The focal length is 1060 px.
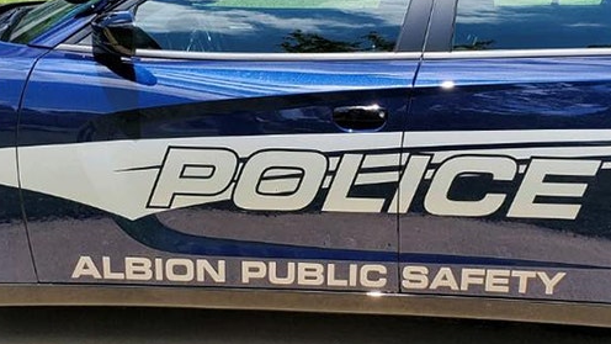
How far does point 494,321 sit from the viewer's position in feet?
13.9

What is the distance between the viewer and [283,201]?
3517mm

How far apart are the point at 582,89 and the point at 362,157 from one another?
75cm

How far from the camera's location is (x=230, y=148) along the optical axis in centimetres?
348

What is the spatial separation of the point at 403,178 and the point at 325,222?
30 cm

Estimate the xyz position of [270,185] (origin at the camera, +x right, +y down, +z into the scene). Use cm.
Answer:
(-12, 4, 351)

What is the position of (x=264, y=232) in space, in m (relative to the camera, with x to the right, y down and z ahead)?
(-0.14, 0.20, 3.56)

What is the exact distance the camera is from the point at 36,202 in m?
3.58

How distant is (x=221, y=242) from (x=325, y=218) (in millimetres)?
364

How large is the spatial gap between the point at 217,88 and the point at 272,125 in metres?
0.22

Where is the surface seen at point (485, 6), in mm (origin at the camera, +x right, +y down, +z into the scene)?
(617, -564, 3567)

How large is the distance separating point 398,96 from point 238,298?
0.89 metres

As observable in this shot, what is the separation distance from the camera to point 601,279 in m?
3.56

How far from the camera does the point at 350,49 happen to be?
140 inches

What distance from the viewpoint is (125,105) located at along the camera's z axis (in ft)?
11.5

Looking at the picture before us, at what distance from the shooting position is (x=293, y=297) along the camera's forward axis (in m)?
3.65

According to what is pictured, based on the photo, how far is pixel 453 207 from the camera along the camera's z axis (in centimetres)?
349

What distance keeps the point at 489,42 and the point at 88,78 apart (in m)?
1.35
